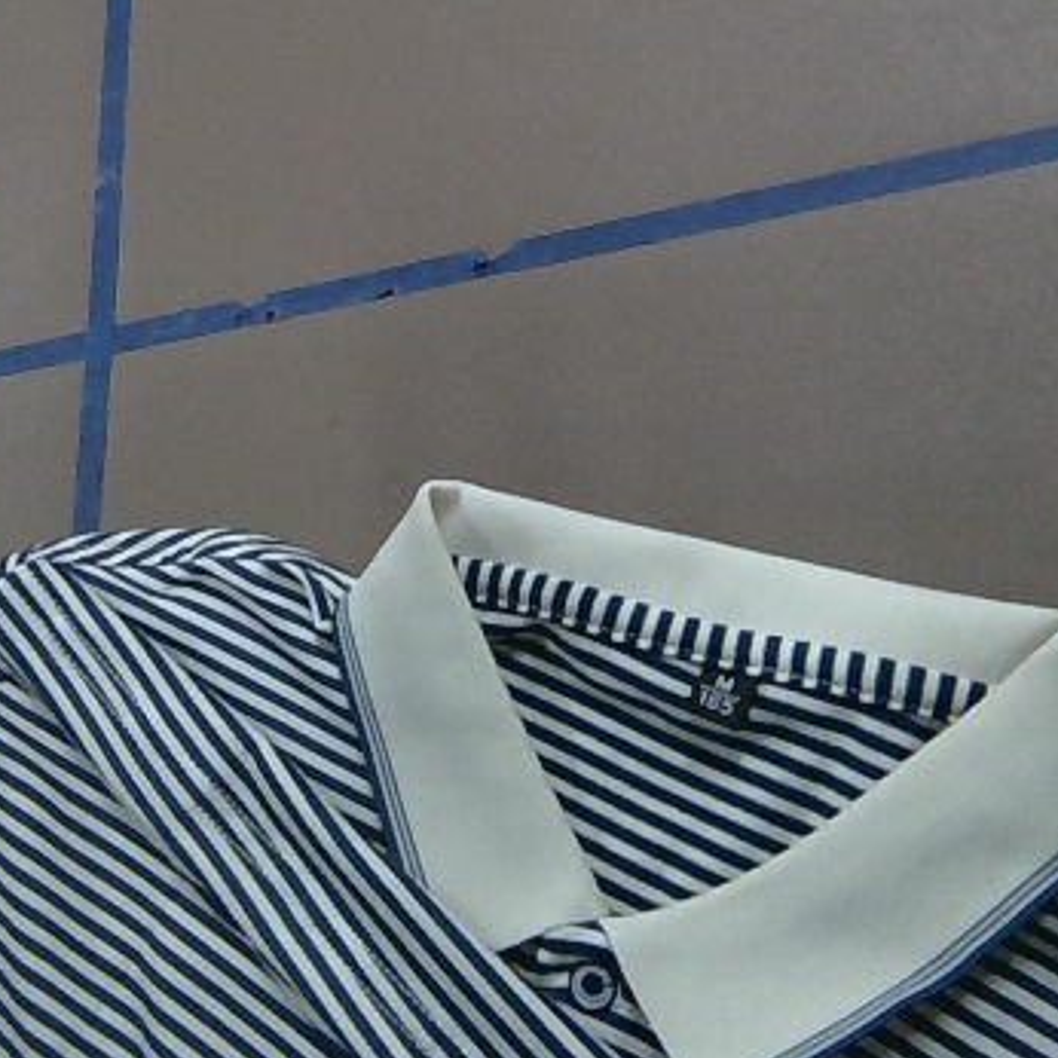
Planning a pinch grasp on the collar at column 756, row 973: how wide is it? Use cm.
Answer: approximately 11.5 centimetres
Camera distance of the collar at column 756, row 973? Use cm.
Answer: approximately 31.3 centimetres
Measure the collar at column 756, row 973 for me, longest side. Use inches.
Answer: approximately 6.4 inches
